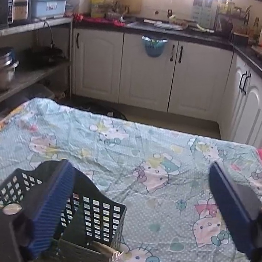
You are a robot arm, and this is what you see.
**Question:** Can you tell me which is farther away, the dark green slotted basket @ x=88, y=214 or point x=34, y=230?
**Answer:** Farther: the dark green slotted basket @ x=88, y=214

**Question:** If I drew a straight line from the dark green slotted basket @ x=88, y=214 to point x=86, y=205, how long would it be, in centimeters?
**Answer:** My estimate is 1.5 centimeters.

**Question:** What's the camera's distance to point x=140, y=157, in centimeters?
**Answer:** 53.9 centimeters, roughly.

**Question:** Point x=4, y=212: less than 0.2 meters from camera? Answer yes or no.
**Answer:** Yes.

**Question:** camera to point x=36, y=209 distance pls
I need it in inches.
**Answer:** 3.1 inches or so.

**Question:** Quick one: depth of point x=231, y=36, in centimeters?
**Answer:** Looks like 157.2 centimeters.

